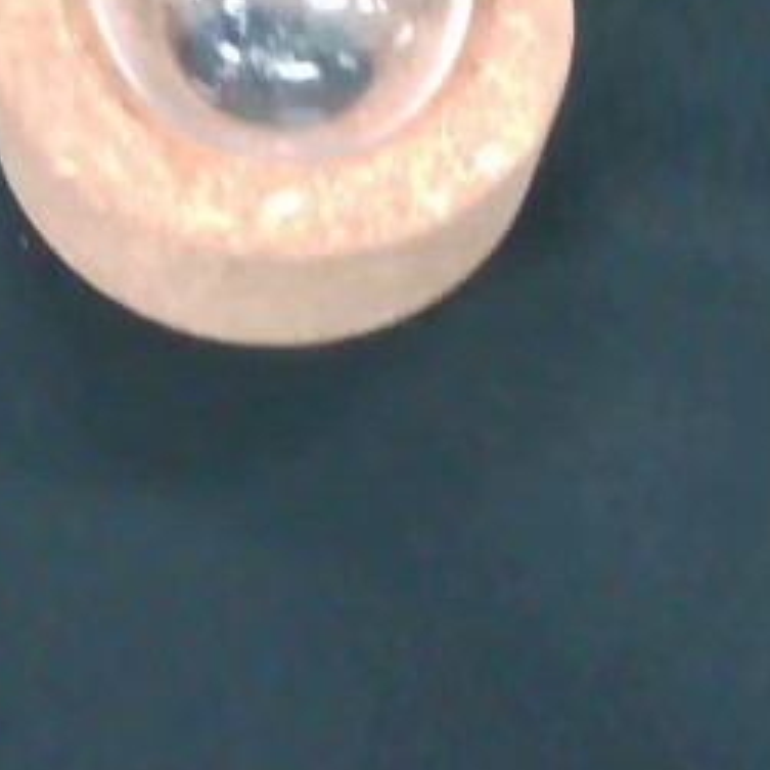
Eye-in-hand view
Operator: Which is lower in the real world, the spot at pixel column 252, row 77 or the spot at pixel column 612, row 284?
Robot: the spot at pixel column 612, row 284
